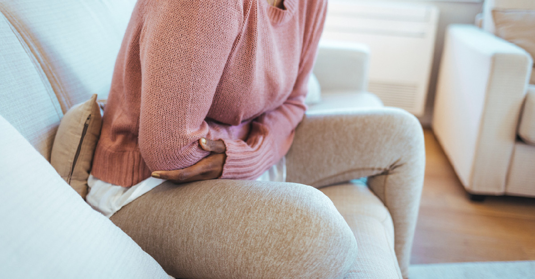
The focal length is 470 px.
The pillow zipper at pixel (79, 147) from the beige throw pillow at pixel (77, 144), distance? Use a full sentence. Going straight from the pillow zipper at pixel (79, 147) to the beige throw pillow at pixel (77, 144) covers 1.5 centimeters.
depth of the pillow zipper
Use a full sentence. The camera is separated from the pillow zipper by 119.1 centimeters.
